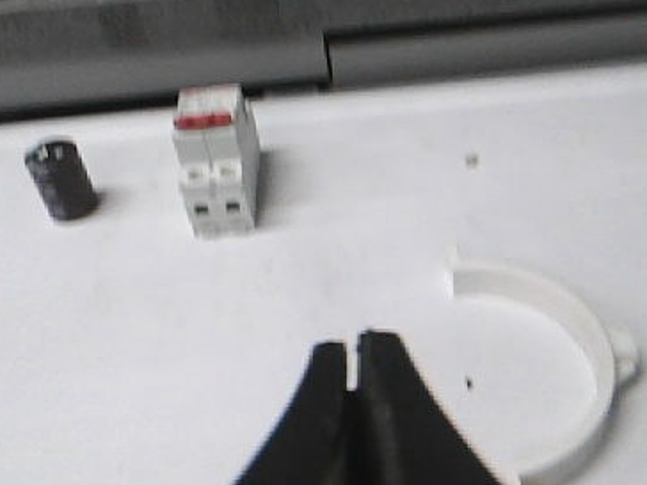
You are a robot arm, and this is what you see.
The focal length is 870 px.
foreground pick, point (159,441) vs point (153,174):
point (159,441)
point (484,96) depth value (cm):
58
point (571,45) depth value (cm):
58
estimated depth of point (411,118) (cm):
57
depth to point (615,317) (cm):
43
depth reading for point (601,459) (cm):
38
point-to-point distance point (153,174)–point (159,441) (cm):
20
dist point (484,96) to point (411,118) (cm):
5
